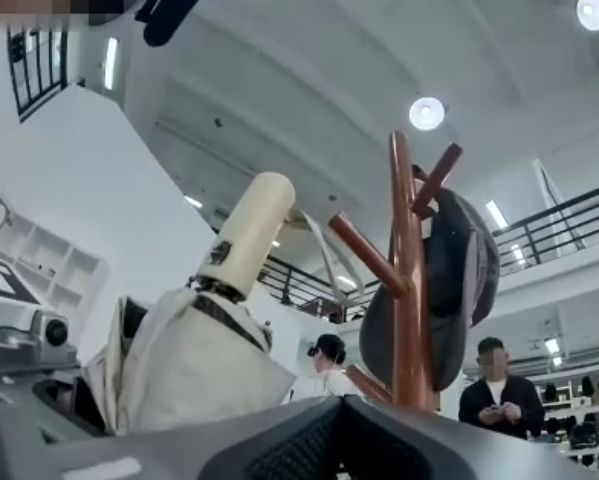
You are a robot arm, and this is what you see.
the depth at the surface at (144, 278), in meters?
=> About 1.67 meters from the camera.
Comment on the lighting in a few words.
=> Bright indoor ceiling lights, cool tone
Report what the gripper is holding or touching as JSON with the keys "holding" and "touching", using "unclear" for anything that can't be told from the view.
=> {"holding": "unclear", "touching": "unclear"}
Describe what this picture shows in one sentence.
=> A low, upward-looking view of a large white indoor space shows a folded beige umbrella beside a brown wooden rack with dark headwear hanging on it, with two people in the background.
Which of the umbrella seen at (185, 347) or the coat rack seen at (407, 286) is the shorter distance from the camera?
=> That's the umbrella.
